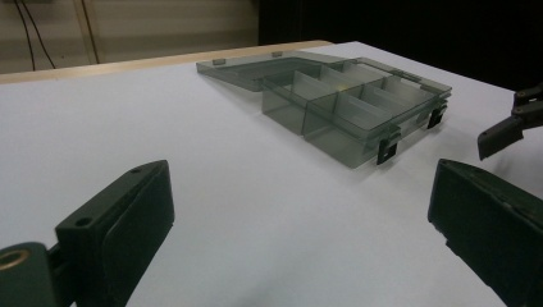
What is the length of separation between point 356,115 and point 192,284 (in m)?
0.207

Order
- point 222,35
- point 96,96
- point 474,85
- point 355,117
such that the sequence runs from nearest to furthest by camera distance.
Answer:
point 355,117 → point 96,96 → point 474,85 → point 222,35

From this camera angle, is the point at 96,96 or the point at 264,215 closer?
the point at 264,215

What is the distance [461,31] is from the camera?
79.6 cm

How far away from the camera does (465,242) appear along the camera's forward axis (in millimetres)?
73

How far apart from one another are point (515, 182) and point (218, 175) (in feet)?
0.896

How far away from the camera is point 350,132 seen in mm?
225

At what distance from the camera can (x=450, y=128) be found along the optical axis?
13.24 inches

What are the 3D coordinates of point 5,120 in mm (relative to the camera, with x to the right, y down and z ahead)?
(-237, -29, 246)

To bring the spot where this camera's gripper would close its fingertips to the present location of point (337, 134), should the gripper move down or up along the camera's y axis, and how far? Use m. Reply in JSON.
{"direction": "up", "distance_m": 0.024}

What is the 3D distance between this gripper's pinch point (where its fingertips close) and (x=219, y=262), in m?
0.081

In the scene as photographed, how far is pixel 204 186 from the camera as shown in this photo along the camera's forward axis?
208 millimetres

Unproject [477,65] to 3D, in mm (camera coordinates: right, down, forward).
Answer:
(585, -251, 785)

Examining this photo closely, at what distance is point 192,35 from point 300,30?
72.7cm

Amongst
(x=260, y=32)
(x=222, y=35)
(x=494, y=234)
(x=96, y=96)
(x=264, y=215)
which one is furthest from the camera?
(x=222, y=35)

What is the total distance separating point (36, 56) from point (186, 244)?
4.650 ft

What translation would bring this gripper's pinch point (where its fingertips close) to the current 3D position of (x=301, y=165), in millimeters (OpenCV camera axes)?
(16, 3, 128)

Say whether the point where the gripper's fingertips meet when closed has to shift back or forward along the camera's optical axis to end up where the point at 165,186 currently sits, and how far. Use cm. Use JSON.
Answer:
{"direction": "back", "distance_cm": 2.4}

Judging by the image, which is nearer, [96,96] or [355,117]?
[355,117]

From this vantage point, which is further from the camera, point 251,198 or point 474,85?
point 474,85

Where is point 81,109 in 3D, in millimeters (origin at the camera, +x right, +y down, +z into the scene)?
(-191, -44, 276)

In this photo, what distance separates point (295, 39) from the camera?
1.253 metres

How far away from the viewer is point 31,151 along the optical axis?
218 millimetres

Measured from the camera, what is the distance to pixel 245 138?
0.267m

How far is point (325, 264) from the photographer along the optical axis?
0.166m

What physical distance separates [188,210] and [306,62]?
0.383 m

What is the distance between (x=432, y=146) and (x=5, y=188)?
36.9 cm
